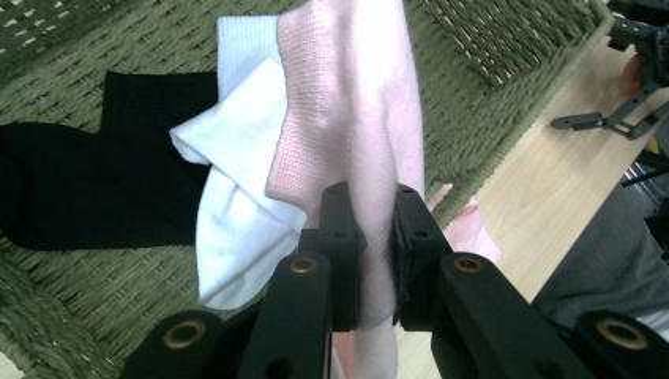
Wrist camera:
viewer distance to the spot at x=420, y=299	81 millimeters.
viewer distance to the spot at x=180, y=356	49 millimeters.
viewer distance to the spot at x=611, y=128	324 millimeters.
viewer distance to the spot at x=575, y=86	370 millimeters.
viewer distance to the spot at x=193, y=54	257 millimeters.
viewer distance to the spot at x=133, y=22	247 millimeters.
